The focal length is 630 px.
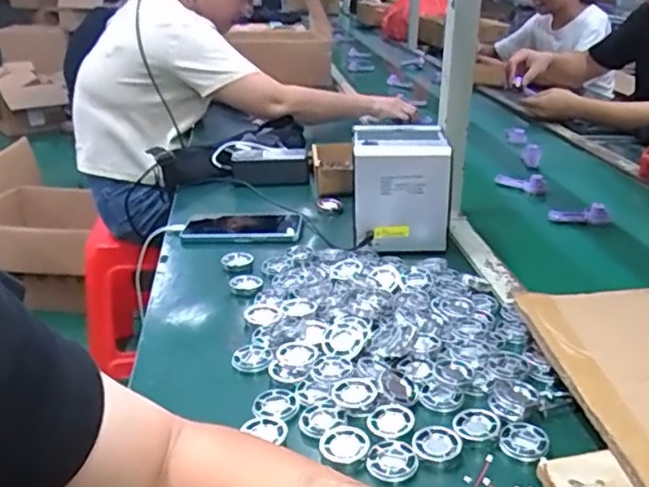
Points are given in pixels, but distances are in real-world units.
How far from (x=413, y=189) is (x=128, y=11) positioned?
950 millimetres

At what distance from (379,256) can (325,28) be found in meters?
1.388

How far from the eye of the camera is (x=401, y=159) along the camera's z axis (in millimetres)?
795

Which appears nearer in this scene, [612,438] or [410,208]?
[612,438]

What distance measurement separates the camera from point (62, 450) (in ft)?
1.070

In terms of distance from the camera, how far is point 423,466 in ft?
1.604

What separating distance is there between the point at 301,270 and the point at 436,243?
18.7 cm

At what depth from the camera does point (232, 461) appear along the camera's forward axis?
14.94 inches

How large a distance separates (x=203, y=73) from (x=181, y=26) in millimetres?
124

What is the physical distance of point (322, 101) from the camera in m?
1.412

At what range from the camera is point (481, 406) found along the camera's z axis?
53.7 centimetres

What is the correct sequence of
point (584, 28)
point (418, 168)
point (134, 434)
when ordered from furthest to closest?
1. point (584, 28)
2. point (418, 168)
3. point (134, 434)

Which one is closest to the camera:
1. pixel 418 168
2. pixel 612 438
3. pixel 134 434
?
pixel 134 434

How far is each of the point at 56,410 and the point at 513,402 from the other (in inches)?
14.47

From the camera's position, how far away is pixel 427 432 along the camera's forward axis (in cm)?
51.3

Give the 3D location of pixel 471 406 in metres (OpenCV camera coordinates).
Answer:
(0.128, 0.143, 0.541)

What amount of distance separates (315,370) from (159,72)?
0.984 meters

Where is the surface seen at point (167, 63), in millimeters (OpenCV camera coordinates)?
(-327, -378, 1375)

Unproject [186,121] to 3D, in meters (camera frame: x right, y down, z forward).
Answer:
(-0.305, -0.271, 1.451)

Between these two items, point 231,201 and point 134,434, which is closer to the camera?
point 134,434

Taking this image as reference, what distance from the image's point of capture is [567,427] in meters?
0.524

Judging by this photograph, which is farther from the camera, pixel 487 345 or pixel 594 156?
pixel 594 156

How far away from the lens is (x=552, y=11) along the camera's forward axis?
2.232 meters
